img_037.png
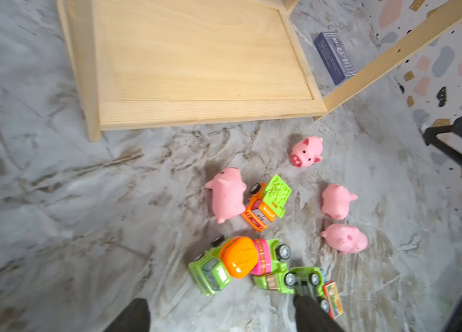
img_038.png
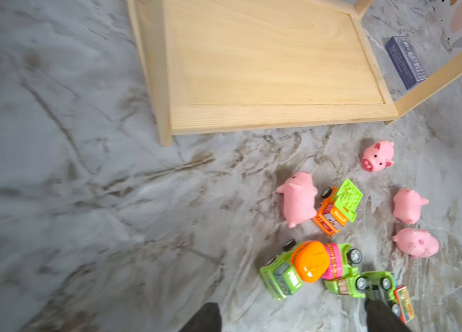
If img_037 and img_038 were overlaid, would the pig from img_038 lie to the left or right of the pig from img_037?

right

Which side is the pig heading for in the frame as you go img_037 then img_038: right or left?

right

